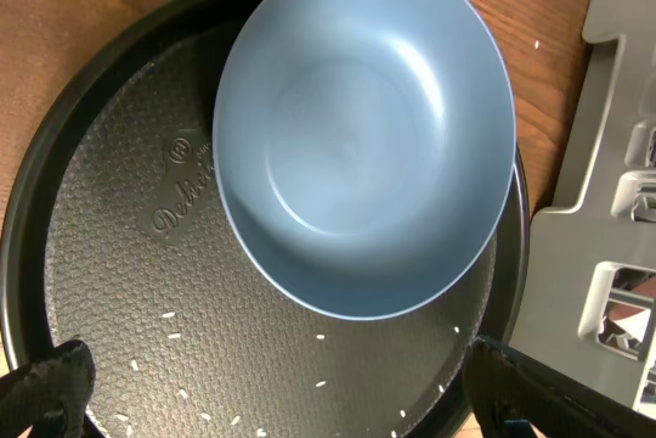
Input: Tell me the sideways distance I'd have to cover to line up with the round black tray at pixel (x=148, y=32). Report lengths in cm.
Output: 6.5 left
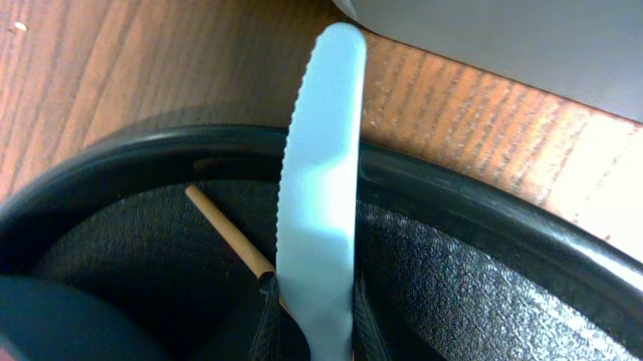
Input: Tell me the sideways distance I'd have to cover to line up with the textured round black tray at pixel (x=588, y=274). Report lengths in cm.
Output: 5.9 right
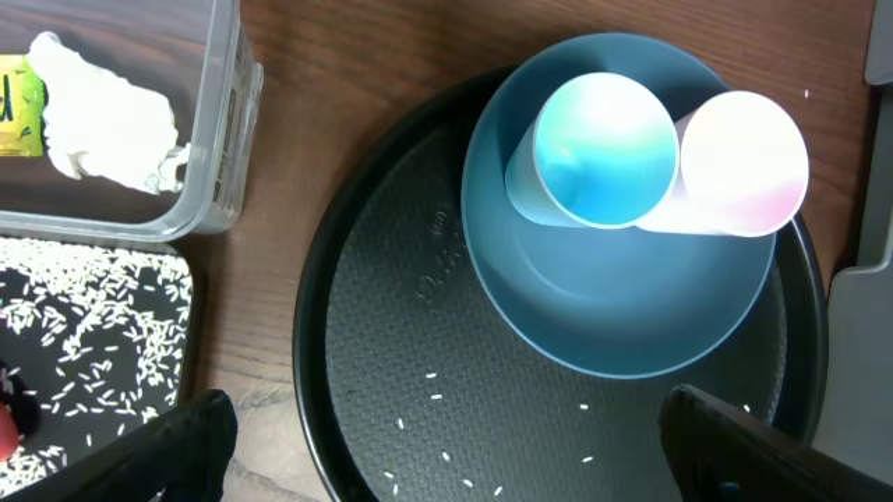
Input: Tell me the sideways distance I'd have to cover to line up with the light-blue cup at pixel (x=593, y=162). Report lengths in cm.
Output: 8.6 right
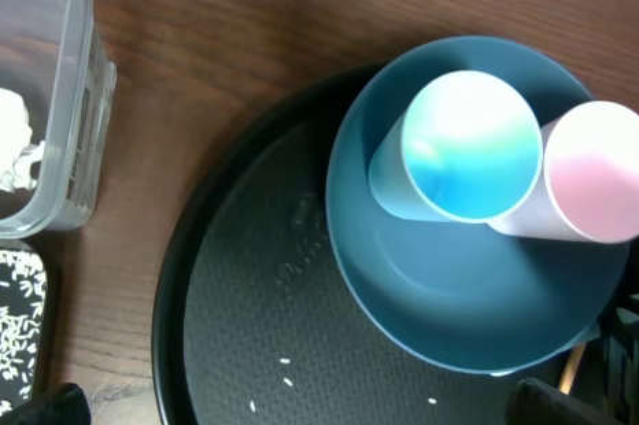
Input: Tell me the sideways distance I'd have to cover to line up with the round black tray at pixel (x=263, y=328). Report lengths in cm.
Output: 2.2 left
